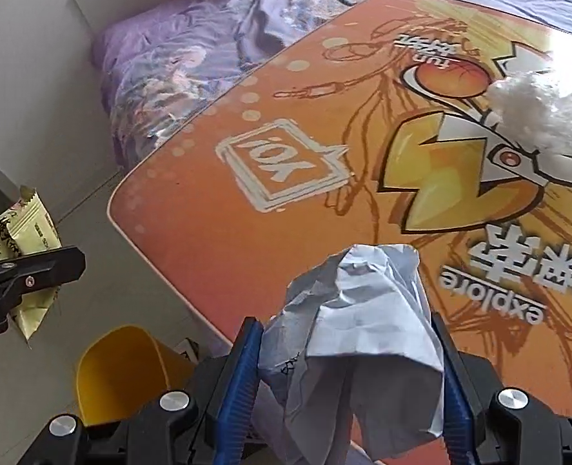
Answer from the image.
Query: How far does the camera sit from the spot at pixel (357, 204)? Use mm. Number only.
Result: 215
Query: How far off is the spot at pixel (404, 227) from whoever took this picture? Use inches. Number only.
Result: 7.8
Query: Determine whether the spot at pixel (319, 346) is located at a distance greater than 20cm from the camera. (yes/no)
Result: no
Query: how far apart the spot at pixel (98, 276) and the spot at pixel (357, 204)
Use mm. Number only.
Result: 1274
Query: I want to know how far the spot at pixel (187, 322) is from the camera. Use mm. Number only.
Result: 1068
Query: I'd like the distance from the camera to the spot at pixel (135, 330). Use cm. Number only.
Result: 65.5
